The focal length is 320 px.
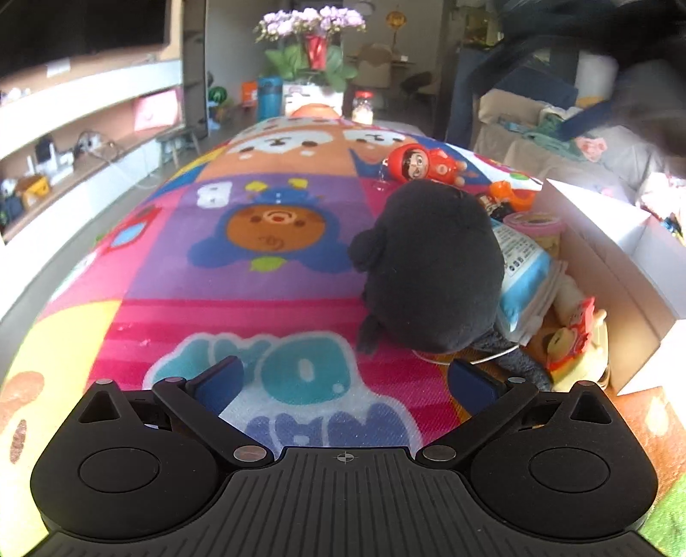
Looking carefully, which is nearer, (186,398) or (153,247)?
(186,398)

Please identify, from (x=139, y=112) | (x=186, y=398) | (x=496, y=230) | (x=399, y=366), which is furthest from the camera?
(x=139, y=112)

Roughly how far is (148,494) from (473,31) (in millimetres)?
2671

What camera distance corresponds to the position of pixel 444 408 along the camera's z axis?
0.147 metres

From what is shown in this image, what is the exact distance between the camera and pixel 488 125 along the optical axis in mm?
1559

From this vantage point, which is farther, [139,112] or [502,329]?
[139,112]

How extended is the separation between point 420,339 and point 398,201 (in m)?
0.066

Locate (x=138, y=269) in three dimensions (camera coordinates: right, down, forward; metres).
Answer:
(-0.154, -0.010, 0.206)

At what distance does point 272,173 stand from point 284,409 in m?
0.274

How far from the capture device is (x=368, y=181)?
1.141 feet

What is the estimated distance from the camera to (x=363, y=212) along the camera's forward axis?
29.9cm

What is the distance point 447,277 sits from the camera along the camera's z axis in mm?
134

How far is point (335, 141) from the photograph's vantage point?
0.427 meters

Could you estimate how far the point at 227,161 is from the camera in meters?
0.374

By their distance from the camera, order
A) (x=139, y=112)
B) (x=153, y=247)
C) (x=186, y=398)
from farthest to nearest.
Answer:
(x=139, y=112), (x=153, y=247), (x=186, y=398)

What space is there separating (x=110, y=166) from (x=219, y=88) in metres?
1.556

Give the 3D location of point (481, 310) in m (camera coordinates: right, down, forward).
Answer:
(0.064, 0.013, 0.139)

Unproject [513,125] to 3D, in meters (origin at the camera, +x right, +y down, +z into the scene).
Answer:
(0.930, -0.855, 1.414)

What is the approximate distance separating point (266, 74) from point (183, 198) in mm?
1036

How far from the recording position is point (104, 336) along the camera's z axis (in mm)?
154

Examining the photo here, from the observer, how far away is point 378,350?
0.175 m

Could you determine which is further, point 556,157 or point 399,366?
point 556,157

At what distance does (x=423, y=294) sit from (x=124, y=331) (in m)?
0.170
